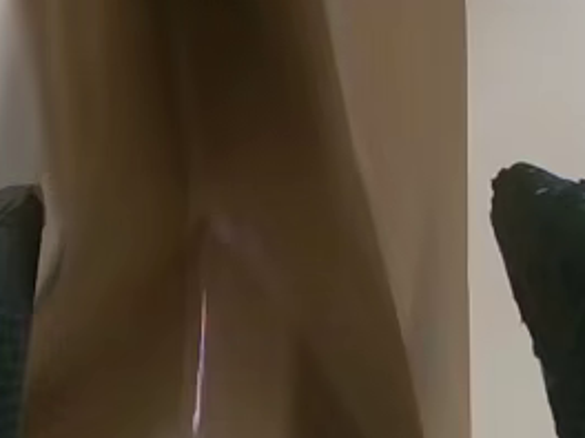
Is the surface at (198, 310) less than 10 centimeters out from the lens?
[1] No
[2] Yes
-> 1
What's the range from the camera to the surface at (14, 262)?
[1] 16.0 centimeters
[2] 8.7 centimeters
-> 2
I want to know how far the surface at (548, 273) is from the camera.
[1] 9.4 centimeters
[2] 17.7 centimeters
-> 1
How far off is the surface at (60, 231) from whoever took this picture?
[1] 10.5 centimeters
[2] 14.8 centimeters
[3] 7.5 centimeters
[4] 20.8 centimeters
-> 1
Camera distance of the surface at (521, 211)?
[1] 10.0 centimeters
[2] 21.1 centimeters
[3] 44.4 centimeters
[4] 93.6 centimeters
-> 1
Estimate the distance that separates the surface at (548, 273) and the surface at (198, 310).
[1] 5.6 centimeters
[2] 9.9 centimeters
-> 2
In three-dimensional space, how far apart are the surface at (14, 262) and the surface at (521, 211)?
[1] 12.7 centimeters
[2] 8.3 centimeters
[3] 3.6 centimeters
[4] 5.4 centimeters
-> 4
